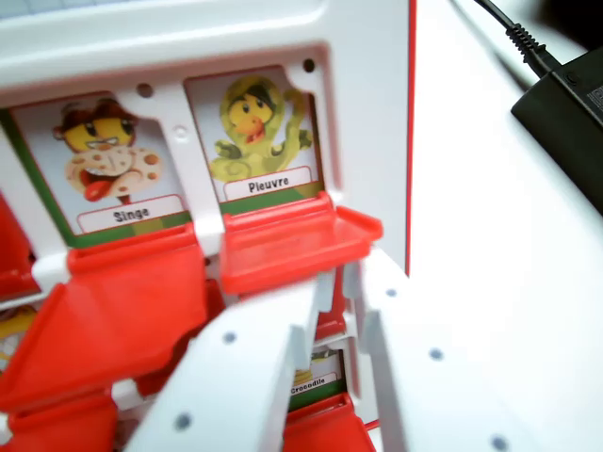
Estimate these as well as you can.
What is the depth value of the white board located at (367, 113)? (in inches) 2.7
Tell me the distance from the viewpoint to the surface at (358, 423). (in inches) 4.2
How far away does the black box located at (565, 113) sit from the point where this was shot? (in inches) 6.8
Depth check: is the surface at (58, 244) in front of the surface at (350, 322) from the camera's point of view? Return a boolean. True
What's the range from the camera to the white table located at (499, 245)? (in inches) 6.5
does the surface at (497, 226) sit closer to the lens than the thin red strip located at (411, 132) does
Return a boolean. False
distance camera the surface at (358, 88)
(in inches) 2.6
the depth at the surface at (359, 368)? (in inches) 4.1
